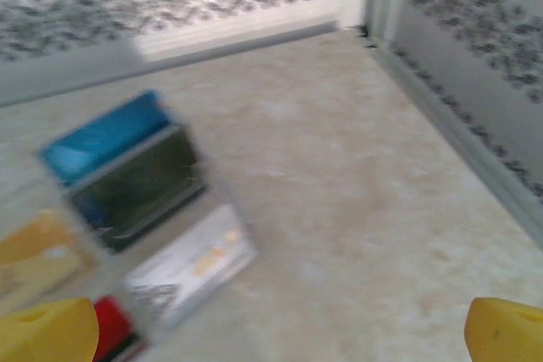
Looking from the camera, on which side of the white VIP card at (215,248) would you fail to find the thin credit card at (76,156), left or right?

right

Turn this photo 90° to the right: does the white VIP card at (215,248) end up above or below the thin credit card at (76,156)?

below

